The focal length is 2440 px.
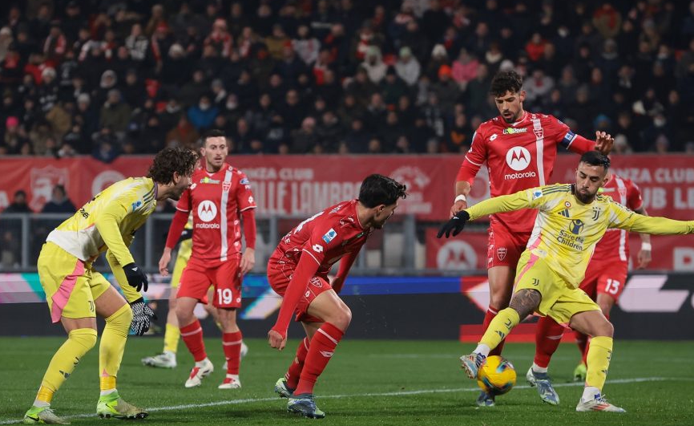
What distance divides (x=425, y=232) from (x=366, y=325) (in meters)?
1.58

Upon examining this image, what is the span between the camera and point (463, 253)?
3508cm

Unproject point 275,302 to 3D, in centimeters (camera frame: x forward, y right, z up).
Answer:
(3483, -102, -127)

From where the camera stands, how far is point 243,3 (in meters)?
48.5

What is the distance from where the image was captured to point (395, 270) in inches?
1357

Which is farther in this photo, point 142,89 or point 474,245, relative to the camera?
point 142,89

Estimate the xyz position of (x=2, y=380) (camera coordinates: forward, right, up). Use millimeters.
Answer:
(22863, -3228, -1567)

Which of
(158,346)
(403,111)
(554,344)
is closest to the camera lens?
(554,344)

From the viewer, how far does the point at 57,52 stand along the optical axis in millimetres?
46877

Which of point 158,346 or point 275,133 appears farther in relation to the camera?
point 275,133

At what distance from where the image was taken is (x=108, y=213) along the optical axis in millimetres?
15685

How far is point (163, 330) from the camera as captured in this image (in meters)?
34.9

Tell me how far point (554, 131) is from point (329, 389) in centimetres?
337

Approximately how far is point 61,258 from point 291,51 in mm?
28317

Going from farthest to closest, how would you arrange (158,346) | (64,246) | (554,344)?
(158,346) → (554,344) → (64,246)

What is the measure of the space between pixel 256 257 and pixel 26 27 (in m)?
14.7

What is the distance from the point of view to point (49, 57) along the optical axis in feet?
154

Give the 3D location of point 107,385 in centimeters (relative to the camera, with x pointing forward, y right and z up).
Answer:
(1641, -161, -116)

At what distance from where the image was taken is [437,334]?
112 ft

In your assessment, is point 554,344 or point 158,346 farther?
point 158,346

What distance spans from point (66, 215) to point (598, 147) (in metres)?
18.5

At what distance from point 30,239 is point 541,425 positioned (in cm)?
2024

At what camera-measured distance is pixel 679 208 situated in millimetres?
34494
